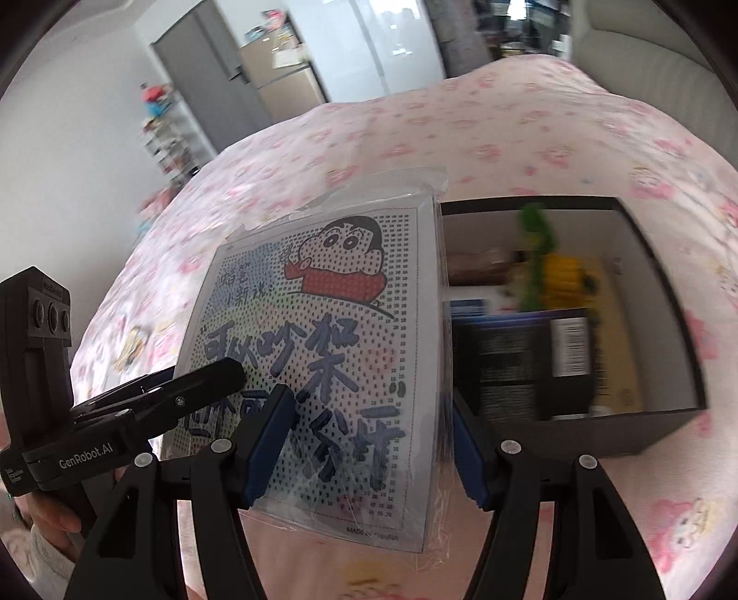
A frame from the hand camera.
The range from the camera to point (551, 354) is 18 centimeters.
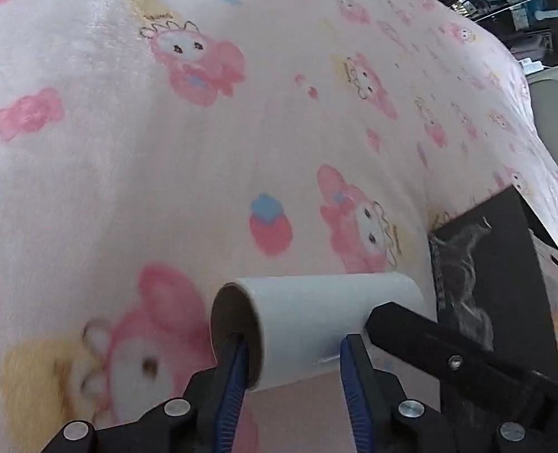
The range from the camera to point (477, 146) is 54 centimeters.
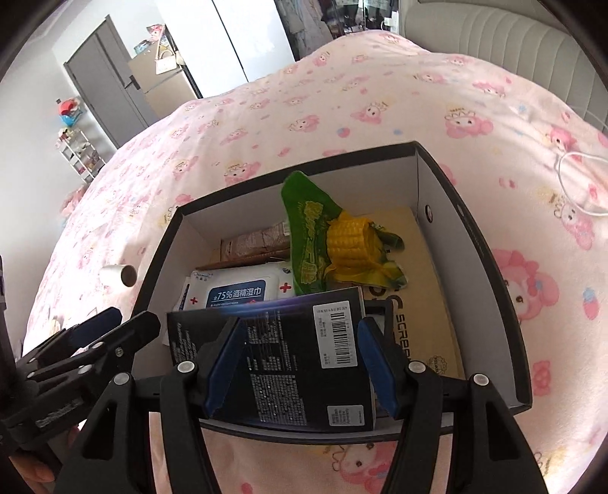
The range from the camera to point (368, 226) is 20 centimeters.
